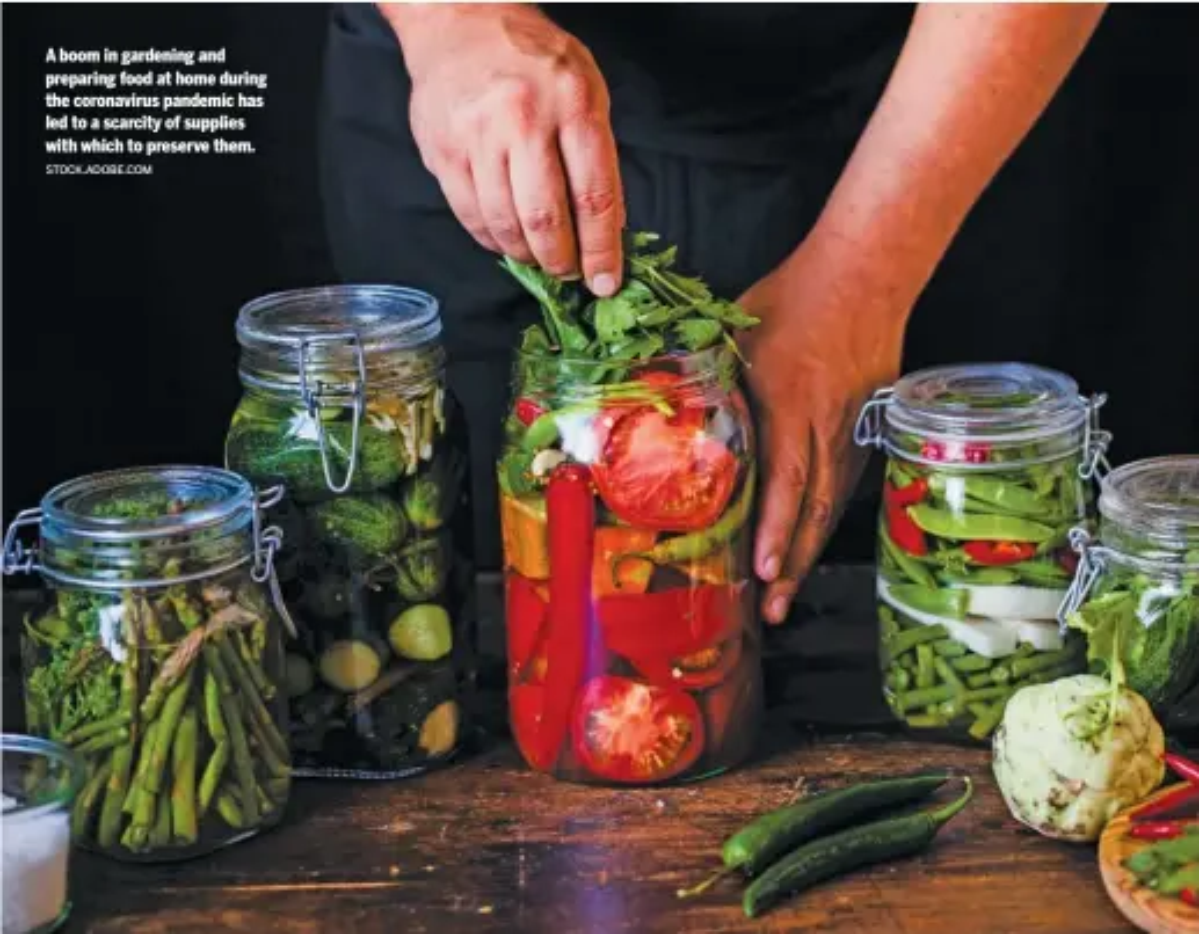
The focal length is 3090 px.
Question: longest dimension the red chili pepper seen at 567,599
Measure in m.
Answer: I'd put the red chili pepper seen at 567,599 at 0.13 meters.

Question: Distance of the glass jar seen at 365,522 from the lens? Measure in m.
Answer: Its depth is about 1.34 meters.

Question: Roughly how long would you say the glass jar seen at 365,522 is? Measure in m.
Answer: I'd put the glass jar seen at 365,522 at 0.21 meters.

